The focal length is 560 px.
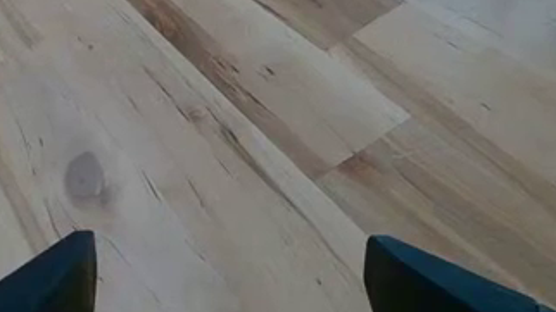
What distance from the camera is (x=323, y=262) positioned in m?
0.176

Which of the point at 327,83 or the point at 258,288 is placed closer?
the point at 258,288

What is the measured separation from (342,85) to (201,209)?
75mm

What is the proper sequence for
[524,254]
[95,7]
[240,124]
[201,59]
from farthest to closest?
[95,7]
[201,59]
[240,124]
[524,254]

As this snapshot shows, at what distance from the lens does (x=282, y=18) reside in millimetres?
257

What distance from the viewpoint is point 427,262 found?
0.095m

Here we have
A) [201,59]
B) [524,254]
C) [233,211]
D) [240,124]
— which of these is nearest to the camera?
[524,254]

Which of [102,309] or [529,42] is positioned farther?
[529,42]

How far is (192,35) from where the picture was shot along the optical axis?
26.0cm

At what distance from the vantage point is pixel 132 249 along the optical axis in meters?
0.189

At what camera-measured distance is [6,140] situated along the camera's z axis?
0.234m

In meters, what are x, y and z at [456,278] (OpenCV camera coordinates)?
(0.026, 0.019, 0.089)

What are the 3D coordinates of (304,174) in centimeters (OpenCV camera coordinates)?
(0.8, 0.7, 19.9)

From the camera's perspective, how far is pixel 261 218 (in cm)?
19.0

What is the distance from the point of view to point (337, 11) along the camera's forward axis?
253mm

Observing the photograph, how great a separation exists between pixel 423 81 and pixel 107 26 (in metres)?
0.156

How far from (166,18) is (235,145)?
0.096 metres

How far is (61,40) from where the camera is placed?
27.6cm

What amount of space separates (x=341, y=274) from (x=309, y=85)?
0.084m

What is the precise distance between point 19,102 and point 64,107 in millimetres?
27

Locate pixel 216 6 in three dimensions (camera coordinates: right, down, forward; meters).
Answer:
(-0.031, -0.073, 0.271)

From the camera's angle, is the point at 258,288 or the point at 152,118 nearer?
the point at 258,288
